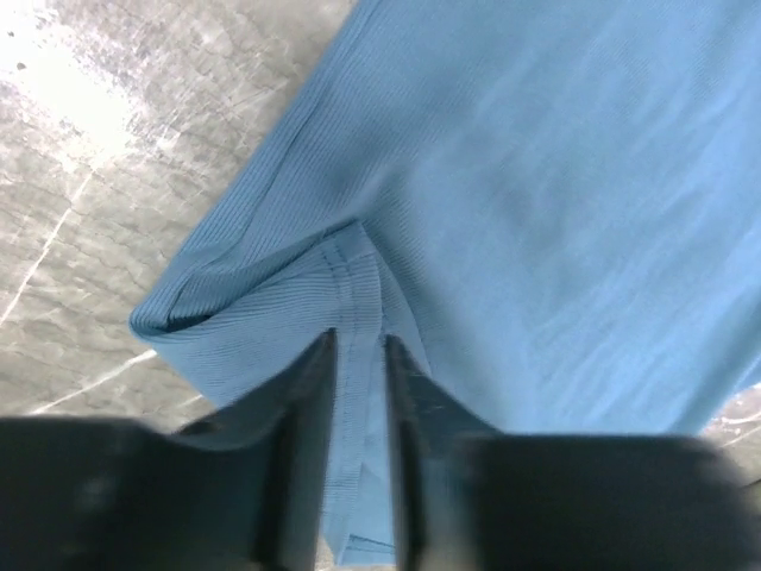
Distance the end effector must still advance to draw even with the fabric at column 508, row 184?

0.068 meters

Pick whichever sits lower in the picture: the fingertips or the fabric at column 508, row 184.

the fingertips

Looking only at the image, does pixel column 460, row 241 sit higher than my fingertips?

yes

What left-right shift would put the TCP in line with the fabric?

0.056 meters to the right

